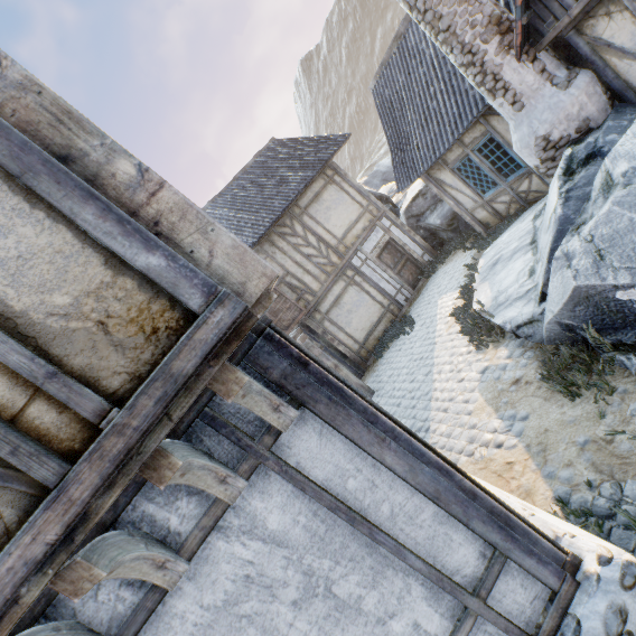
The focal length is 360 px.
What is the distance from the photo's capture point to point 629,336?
438 centimetres

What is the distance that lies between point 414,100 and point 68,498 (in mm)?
11988

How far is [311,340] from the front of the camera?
1067 cm

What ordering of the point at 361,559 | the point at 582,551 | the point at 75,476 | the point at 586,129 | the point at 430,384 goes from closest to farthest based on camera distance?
1. the point at 75,476
2. the point at 361,559
3. the point at 582,551
4. the point at 586,129
5. the point at 430,384

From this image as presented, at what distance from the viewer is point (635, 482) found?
351 centimetres

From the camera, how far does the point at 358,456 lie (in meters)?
2.28

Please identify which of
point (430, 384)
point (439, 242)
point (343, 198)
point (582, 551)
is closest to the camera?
point (582, 551)

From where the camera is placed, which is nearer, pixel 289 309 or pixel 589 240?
pixel 589 240

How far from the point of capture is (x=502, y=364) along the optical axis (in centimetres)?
658

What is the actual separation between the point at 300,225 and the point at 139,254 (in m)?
12.1

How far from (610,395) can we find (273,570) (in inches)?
179

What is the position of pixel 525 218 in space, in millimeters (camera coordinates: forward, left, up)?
(9211, -5393, 2560)

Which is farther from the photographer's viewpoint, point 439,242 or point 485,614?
point 439,242

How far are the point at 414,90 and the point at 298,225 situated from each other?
551cm

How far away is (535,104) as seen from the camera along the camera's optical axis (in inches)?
265

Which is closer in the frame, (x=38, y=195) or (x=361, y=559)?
(x=38, y=195)

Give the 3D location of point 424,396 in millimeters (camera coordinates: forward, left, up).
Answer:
(8174, -2483, -1830)

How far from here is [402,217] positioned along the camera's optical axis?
16.0 meters

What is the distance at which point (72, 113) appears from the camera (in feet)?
5.48

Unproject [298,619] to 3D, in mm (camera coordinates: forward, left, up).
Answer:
(2095, 114, -1801)

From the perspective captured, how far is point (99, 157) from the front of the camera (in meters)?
1.67

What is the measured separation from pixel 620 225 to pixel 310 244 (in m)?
9.99

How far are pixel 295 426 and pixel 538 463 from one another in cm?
403
